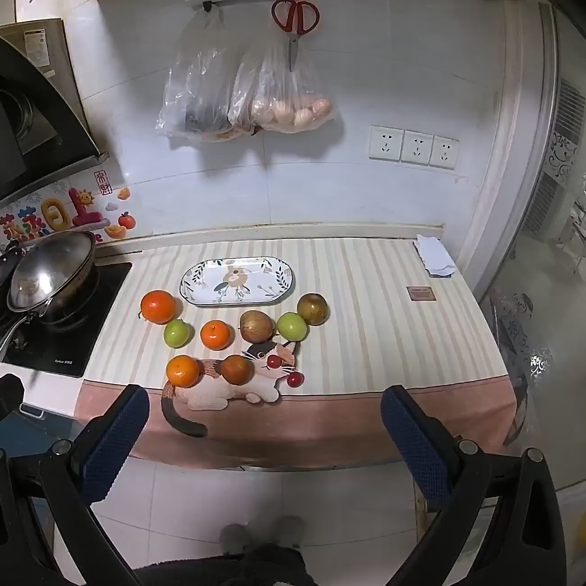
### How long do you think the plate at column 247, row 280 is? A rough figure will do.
Roughly 28 centimeters at its longest.

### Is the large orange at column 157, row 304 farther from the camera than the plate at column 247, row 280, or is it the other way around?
I'd go with the plate.

